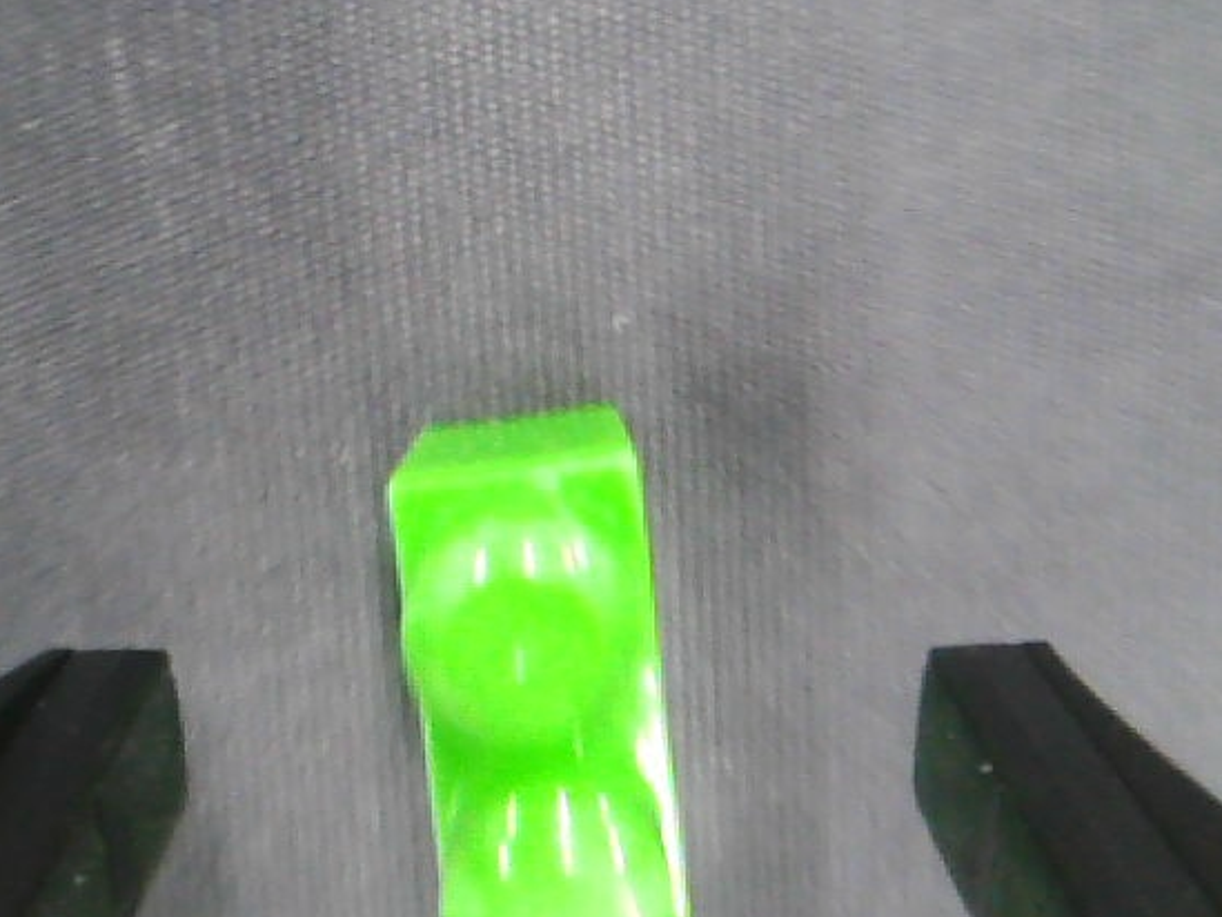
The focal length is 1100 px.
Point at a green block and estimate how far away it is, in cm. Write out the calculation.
Location: (517, 515)
Edge pixels: (424, 718), (663, 692)
Span in the image = sqrt((663 - 424)^2 + (718 - 692)^2) = 240 px
Real span: about 2.9 cm
Distance from the camera = focal length * real span / span in the image = 1100 * 2.9 / 240 = 13.3 cm
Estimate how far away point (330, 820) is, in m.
0.166
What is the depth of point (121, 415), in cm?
15.7
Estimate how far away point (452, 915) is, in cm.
12.1
